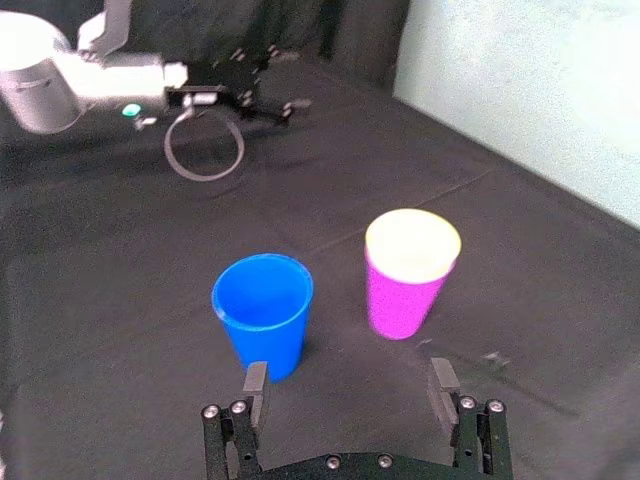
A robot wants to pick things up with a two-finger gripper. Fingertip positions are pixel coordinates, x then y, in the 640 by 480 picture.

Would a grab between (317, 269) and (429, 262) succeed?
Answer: No

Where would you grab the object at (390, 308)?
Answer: [[350, 255], [463, 283]]

